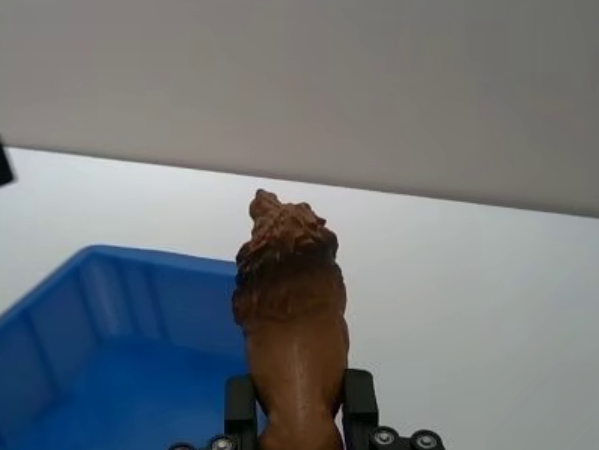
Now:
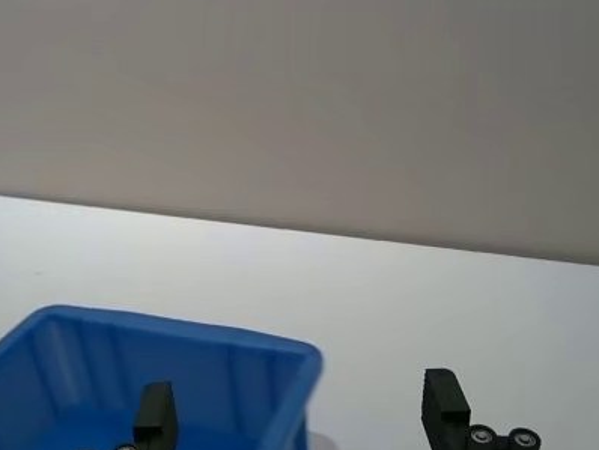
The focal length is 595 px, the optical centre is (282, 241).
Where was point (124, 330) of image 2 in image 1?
[158, 267]
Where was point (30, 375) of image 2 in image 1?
[76, 306]
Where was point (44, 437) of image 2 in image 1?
[88, 361]
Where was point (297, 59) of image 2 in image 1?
[318, 18]
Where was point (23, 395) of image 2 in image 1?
[70, 323]
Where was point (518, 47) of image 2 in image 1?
[530, 5]
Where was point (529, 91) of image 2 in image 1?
[540, 48]
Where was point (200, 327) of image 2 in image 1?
[226, 265]
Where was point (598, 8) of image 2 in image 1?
out of view
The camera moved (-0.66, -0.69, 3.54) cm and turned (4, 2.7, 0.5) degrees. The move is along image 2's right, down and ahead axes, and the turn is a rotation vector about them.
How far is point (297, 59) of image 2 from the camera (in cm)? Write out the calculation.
Same point in image 1: (318, 18)
Lens distortion: small
With the camera's turn undone = (318, 18) rotated by (-4, -2.7, -0.5) degrees = (288, 64)
Shift in x = 288 - 297 = -9 px, too small to triangulate
Estimated depth ~ 49.0 cm
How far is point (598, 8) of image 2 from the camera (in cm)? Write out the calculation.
Same point in image 1: out of view, so can't triangulate
Estimated depth ~ 39.9 cm
